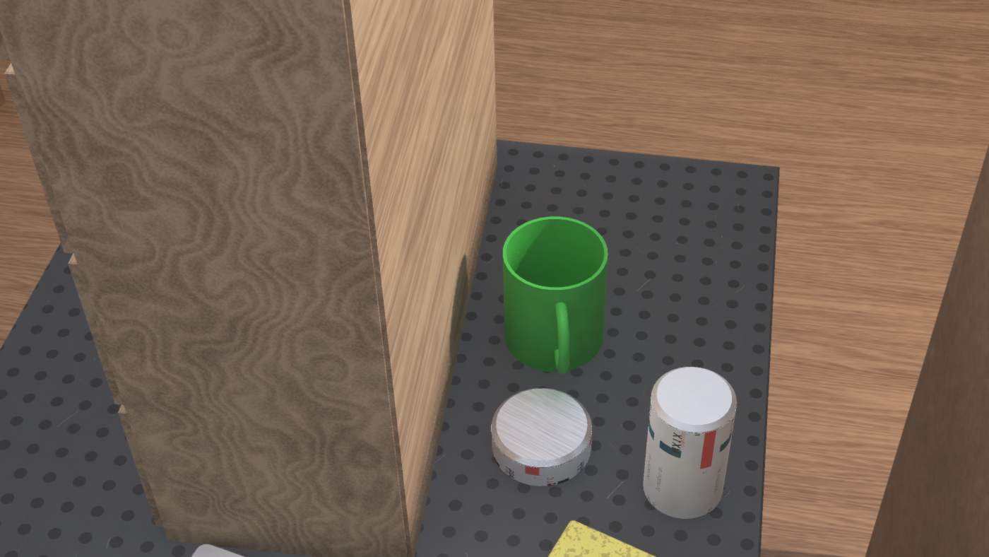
> Is it the case that the mug at (549,313) lies farther from the camera than the spot at pixel (239,45)? Return JSON.
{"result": true}
> depth of the can at (541,437)
In cm, please. Return JSON.
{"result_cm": 116.4}
> The can at (541,437) from the mug at (549,313), distance in cm? Return JSON.
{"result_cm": 11.1}
> Estimate, in the real 3D scene, the distance from the spot at pixel (88,124) to the spot at pixel (126,10). In cm, please. Return JSON.
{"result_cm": 9.4}
